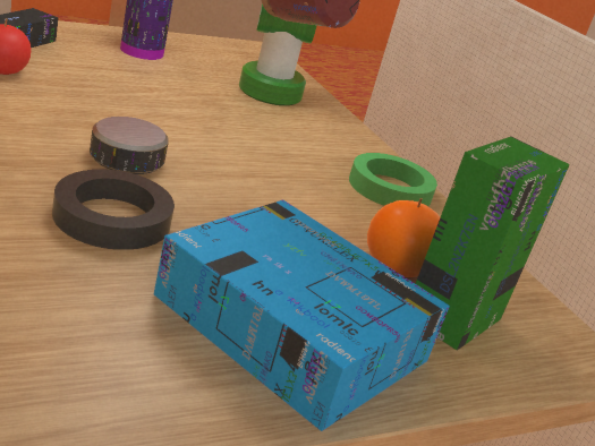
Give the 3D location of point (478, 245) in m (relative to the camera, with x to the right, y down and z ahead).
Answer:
(0.157, 0.019, 0.690)

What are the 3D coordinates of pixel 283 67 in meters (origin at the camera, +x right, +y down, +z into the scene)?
(-0.020, -0.229, 1.165)

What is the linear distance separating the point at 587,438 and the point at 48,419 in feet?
2.84

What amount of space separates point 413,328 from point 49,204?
38.1cm

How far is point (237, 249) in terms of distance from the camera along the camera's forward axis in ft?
2.20

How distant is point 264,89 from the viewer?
1.16 metres

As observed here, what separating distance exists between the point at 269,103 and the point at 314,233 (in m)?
0.48

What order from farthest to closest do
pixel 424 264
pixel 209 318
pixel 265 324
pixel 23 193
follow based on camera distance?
pixel 23 193, pixel 424 264, pixel 209 318, pixel 265 324

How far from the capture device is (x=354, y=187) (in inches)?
38.75

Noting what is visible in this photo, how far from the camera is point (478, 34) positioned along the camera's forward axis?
1339mm

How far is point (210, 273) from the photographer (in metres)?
0.64

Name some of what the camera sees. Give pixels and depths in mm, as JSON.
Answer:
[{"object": "box", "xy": [299, 308], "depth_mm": 617}]

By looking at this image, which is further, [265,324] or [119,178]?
[119,178]

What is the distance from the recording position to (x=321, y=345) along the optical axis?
0.58m

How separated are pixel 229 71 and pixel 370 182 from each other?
40.1 cm

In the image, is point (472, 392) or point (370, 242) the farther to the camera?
point (370, 242)

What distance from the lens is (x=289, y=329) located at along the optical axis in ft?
1.94

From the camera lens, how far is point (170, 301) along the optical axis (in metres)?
0.68
